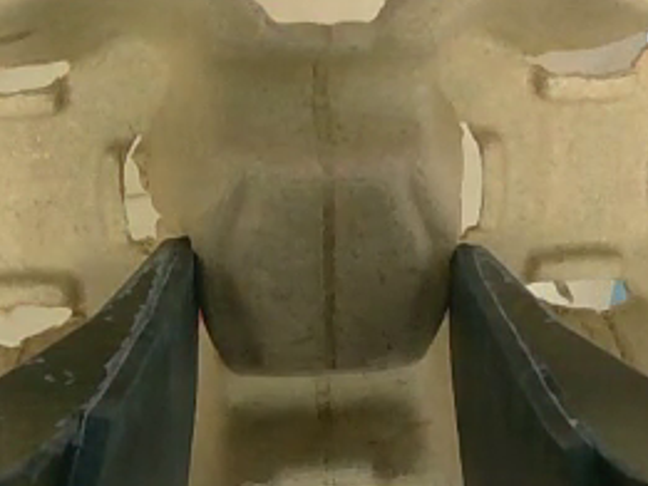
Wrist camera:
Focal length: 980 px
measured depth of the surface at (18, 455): 7.3 centimeters
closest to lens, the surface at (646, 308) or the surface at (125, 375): the surface at (125, 375)
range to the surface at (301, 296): 14.0 centimeters
